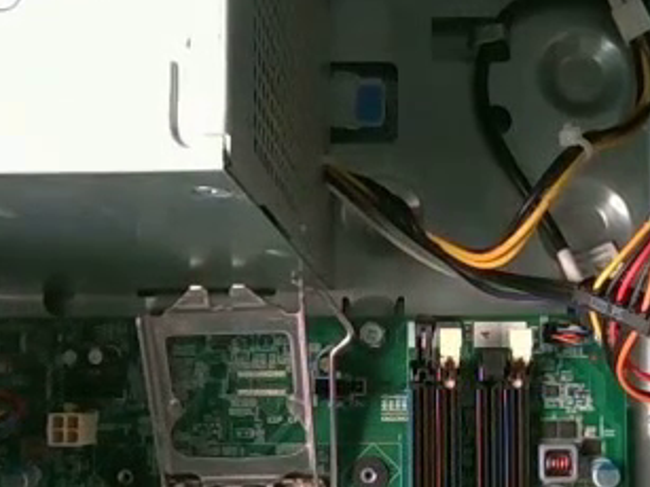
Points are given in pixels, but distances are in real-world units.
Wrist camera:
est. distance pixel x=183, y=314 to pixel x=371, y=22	114 mm.
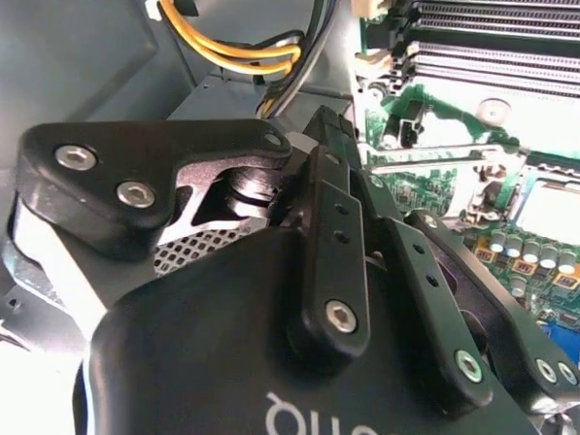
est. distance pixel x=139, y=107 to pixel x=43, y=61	50 mm.
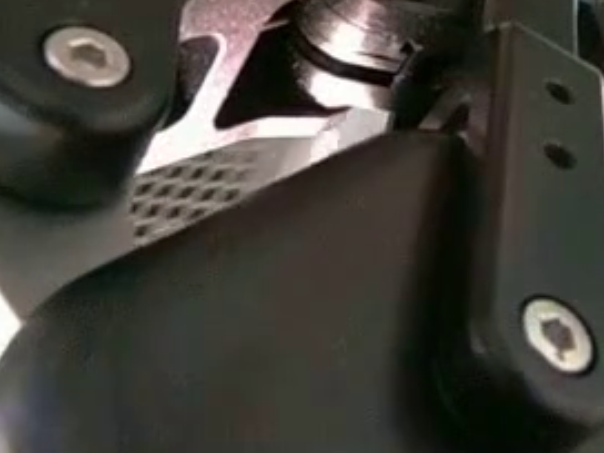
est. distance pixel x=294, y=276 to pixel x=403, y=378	12 mm.
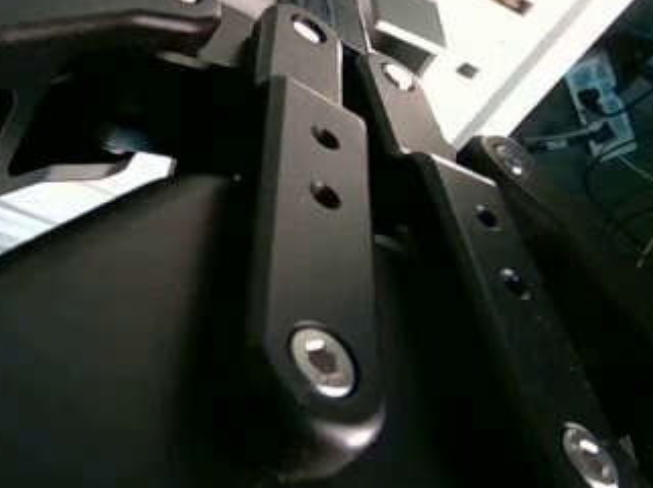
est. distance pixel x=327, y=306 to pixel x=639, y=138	1476 mm.
